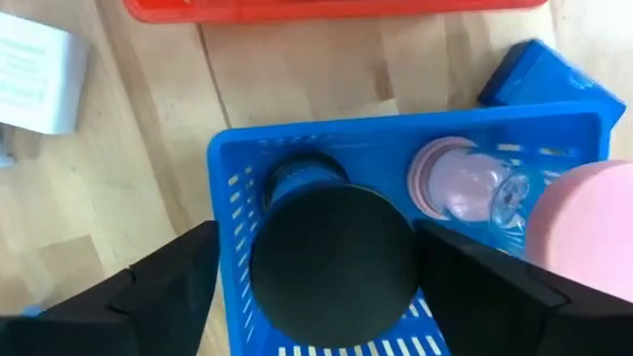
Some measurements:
Prompt: Pulling the pink round cap at (596,236) to centre it in the picture: is the trailing edge its left or right side?
Response: right

Prompt: Say someone nudges the pink round cap at (596,236) straight toward the middle of the picture. Would it slide right or left?
Response: left

